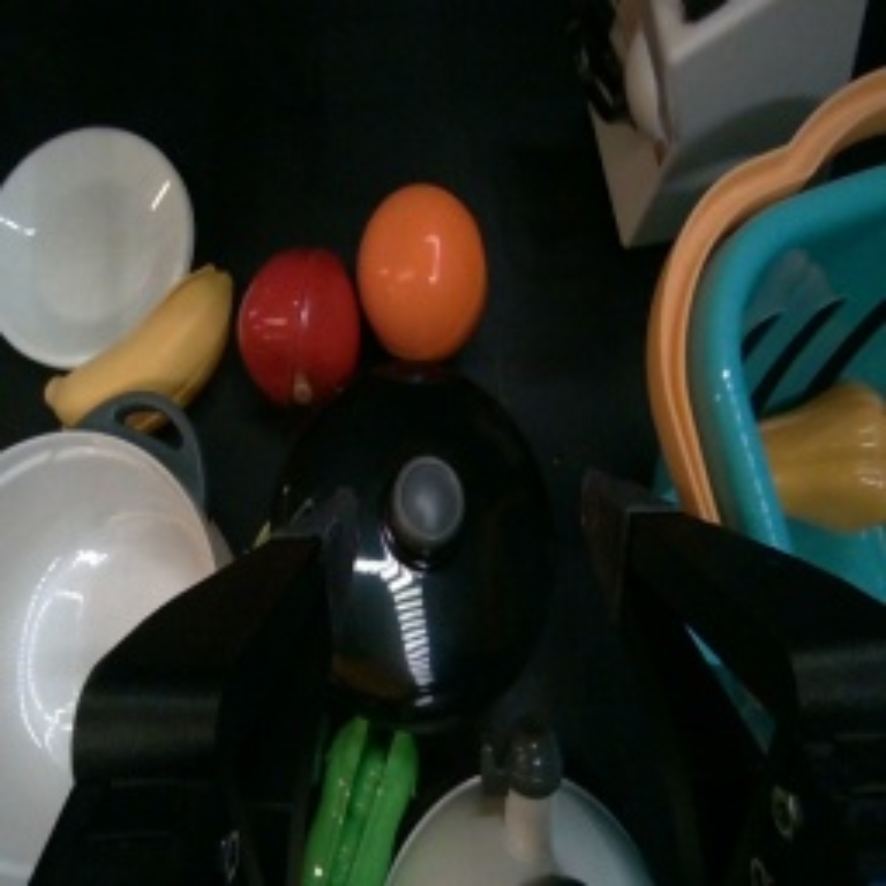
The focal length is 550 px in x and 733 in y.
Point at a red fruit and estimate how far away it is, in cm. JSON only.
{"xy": [299, 320], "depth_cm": 21.4}
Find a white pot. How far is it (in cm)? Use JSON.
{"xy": [64, 680], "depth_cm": 21.1}
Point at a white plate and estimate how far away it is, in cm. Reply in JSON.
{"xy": [91, 209], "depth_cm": 26.4}
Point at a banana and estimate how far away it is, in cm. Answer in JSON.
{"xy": [154, 340], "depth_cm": 23.2}
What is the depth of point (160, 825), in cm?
6.7
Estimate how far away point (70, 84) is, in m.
0.284
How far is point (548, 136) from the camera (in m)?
0.298
